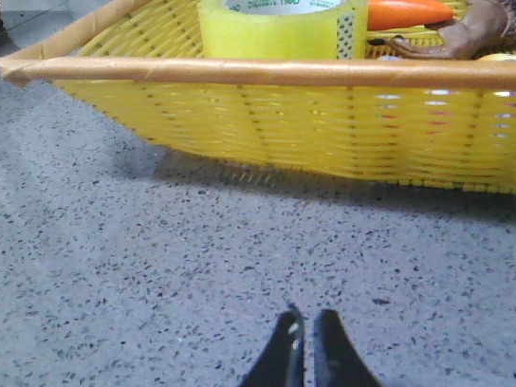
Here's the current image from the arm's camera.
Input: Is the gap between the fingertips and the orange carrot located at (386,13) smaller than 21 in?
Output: Yes
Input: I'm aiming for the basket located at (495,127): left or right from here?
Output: Right
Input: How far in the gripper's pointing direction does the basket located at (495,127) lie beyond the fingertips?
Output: 7.3 cm
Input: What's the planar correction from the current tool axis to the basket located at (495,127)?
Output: Right: 7.1 cm; up: 4.2 cm
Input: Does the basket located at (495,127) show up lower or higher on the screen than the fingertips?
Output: Higher
